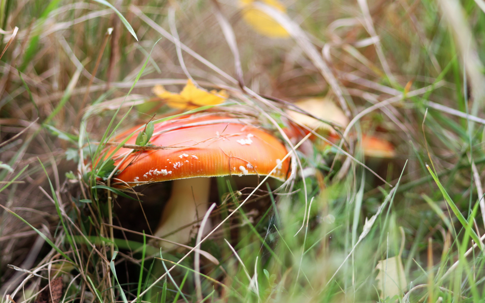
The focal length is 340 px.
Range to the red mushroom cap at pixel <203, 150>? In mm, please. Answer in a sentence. From the lens, the red mushroom cap at pixel <203, 150> is about 195 mm away.
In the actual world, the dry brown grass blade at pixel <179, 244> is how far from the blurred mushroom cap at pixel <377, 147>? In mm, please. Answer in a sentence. The segment joining the dry brown grass blade at pixel <179, 244> and the blurred mushroom cap at pixel <377, 147> has a length of 201 mm.
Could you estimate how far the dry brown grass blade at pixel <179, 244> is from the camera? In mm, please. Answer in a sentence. In camera coordinates, the dry brown grass blade at pixel <179, 244> has a depth of 201 mm.
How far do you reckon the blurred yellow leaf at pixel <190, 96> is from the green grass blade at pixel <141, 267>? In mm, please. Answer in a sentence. The direct distance between the blurred yellow leaf at pixel <190, 96> and the green grass blade at pixel <141, 267> works out to 123 mm.
